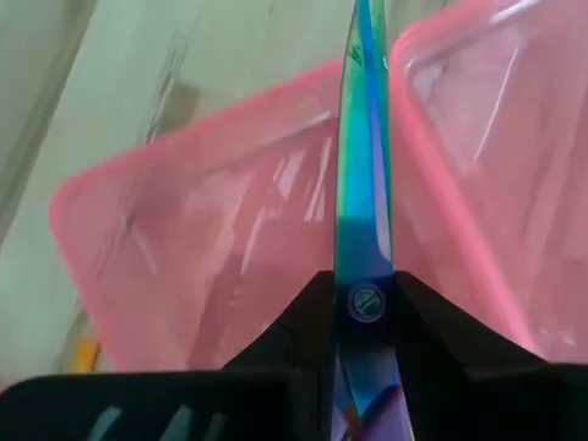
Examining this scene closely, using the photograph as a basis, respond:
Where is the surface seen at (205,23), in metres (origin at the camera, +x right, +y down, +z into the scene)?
(-0.038, -0.085, 0.175)

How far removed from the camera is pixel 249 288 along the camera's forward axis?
0.165m

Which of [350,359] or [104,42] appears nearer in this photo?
[350,359]

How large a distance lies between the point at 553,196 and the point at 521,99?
0.146 ft

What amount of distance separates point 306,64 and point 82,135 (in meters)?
0.099

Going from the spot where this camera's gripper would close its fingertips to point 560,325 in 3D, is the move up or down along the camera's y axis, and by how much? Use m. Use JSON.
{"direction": "down", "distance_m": 0.026}

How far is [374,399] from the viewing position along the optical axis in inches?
3.62

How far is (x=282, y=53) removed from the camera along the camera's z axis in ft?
0.564

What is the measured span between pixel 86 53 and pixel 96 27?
12 mm

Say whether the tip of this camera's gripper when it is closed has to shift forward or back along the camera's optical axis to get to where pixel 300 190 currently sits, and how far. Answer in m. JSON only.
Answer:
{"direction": "forward", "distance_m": 0.059}

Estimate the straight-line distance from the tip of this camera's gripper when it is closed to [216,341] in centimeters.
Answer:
8.2

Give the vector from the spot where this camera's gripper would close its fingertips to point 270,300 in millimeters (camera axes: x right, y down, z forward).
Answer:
(-30, 14, 56)

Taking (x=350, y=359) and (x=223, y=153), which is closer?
(x=350, y=359)

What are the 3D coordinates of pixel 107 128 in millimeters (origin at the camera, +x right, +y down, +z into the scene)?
(-78, -39, 174)

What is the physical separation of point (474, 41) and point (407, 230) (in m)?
0.089

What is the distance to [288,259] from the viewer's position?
164mm

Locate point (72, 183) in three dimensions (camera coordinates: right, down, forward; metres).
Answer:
(-0.091, -0.016, 0.173)

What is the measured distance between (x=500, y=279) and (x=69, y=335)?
179 mm

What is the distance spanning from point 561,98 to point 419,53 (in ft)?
0.216

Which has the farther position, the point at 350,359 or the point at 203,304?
the point at 203,304

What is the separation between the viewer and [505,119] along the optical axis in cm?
16.4

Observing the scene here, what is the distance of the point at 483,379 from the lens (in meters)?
0.051

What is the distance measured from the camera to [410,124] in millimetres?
166

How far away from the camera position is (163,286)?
0.549 ft

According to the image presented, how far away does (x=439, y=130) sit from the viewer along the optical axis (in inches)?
6.50
